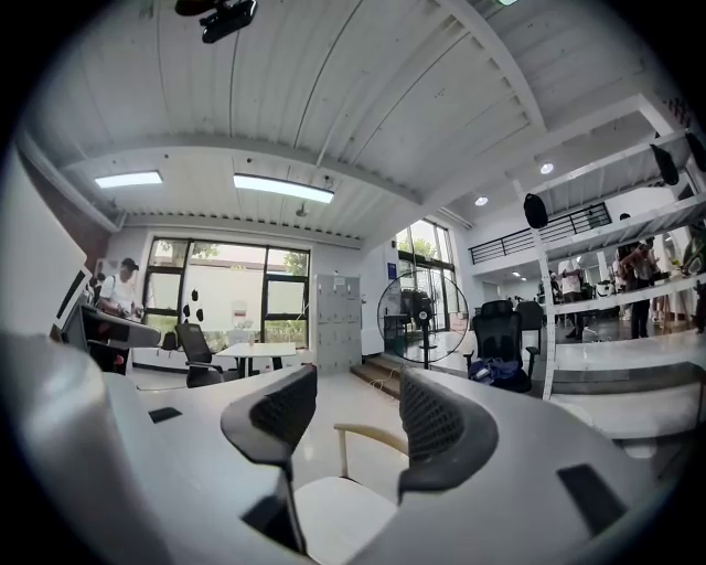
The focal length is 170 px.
Query: Say whether the point at x=431, y=220 is located less than 10 metres from the camera that shot this.
A: Yes B: No
Result: A
Query: Depth estimate for the point at x=374, y=226, please.
A: 12.11 metres B: 3.80 metres C: 6.79 metres
Result: B
Query: Give me the range from the camera to the point at x=344, y=224.
A: 5.47 metres B: 3.67 metres
Result: B
